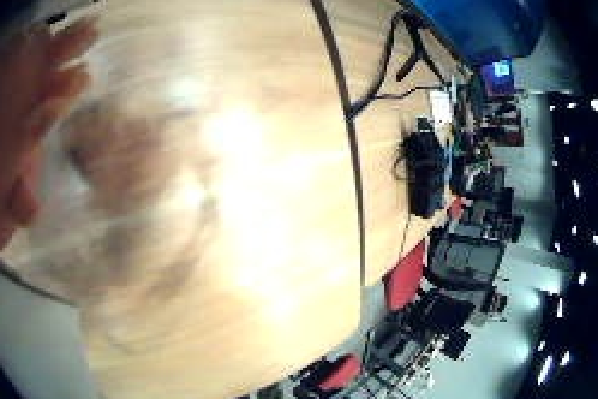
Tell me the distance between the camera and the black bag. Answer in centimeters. 29.6cm.
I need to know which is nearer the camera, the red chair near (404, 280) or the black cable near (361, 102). The black cable.
